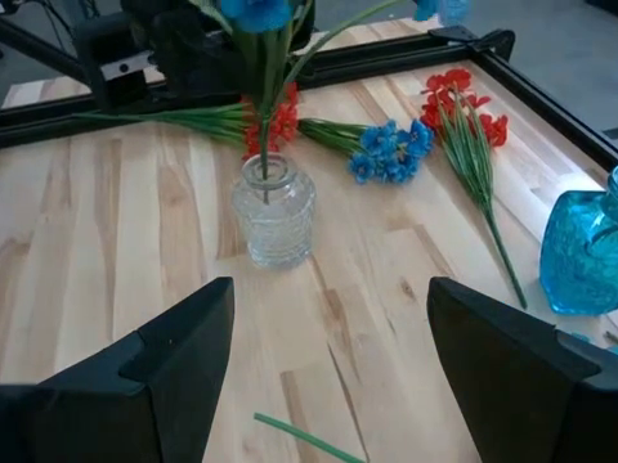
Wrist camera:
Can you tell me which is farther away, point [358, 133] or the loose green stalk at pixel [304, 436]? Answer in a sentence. Between the loose green stalk at pixel [304, 436] and point [358, 133], the one that lies farther from the camera is point [358, 133].
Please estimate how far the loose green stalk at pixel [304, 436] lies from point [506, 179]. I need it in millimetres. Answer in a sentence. Going straight from the loose green stalk at pixel [304, 436] to point [506, 179] covers 345 millimetres.
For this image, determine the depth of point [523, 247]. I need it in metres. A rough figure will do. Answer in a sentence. Point [523, 247] lies at roughly 0.40 metres from the camera.
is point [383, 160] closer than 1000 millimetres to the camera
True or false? True
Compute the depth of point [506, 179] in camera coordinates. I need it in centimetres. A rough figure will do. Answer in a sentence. The z-distance from the camera to point [506, 179] is 47 centimetres.
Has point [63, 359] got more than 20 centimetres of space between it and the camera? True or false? True
